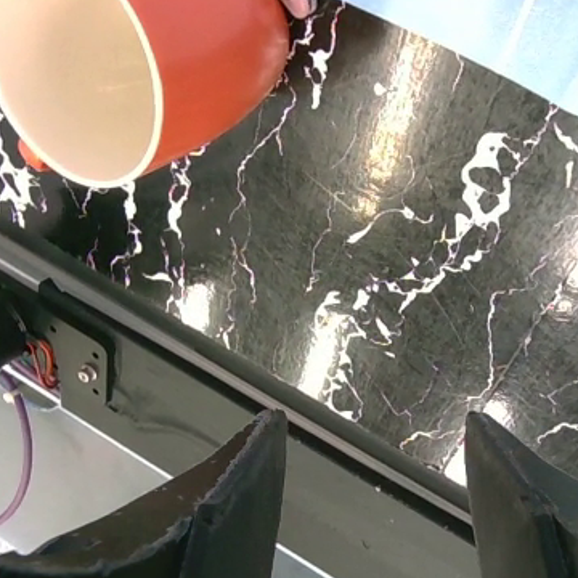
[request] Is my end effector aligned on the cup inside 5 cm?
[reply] No
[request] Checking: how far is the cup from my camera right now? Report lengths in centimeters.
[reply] 24.7 cm
